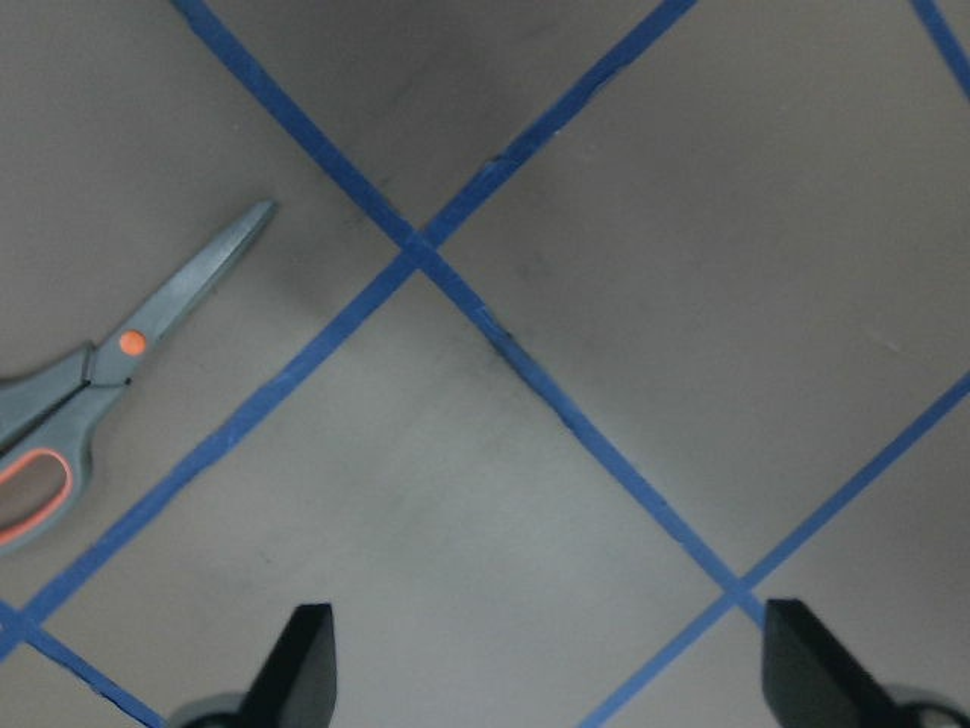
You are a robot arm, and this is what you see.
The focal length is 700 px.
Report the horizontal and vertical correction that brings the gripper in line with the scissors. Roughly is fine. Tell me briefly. You point straight at the scissors after moving 193 mm left and 26 mm up.
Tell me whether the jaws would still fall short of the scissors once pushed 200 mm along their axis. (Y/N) N
